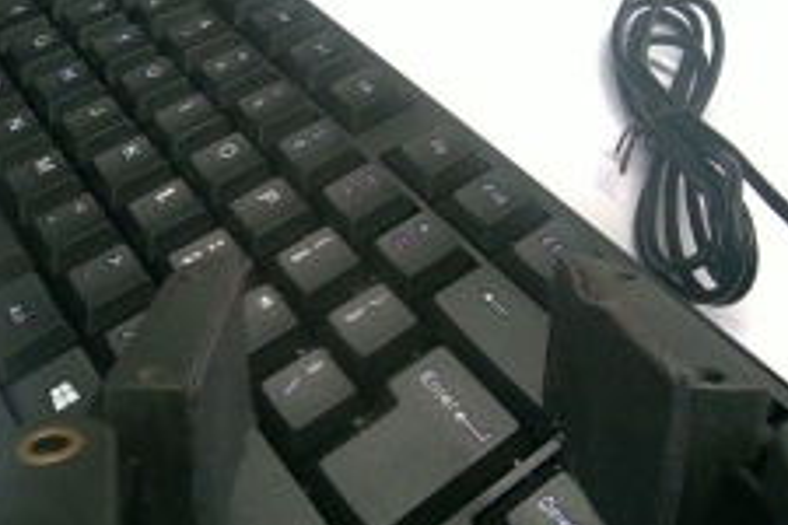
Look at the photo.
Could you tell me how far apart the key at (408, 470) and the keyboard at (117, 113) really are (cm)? 11.7
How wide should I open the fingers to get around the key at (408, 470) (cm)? 2.0
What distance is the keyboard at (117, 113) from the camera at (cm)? 19.2
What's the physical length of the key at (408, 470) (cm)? 3.5
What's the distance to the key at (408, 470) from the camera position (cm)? 13.2
